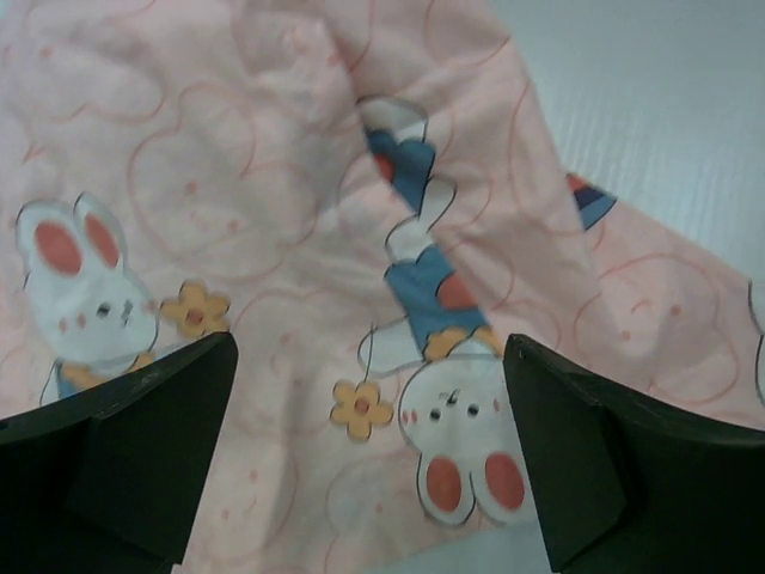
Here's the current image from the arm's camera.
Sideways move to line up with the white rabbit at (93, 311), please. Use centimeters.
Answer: 11.1 cm to the left
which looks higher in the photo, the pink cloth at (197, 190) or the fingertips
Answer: the pink cloth at (197, 190)
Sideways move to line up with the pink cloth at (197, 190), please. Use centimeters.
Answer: 6.1 cm to the left
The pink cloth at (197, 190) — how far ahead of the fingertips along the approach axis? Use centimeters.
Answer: approximately 6.1 cm
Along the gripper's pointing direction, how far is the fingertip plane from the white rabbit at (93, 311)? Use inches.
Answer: approximately 1.4 in
